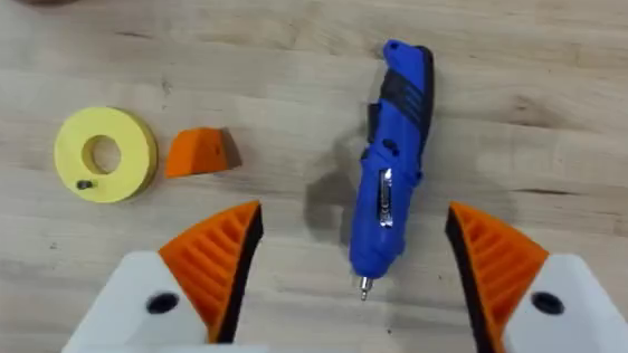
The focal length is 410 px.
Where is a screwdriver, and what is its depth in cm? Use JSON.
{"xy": [388, 164], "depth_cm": 34.7}
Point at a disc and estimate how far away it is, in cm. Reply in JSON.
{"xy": [104, 154], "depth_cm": 39.2}
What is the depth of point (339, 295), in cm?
40.0
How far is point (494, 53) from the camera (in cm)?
37.9
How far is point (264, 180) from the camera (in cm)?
39.3
